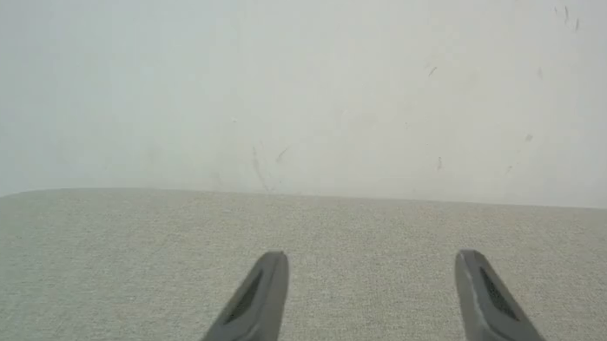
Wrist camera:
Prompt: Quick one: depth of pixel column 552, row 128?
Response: 0.560 m

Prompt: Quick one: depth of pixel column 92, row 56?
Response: 0.600 m

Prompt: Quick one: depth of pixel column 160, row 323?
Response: 0.288 m

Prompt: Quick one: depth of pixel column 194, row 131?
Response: 0.631 m

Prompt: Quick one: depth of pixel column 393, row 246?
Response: 0.353 m

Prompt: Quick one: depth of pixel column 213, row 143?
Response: 0.636 m

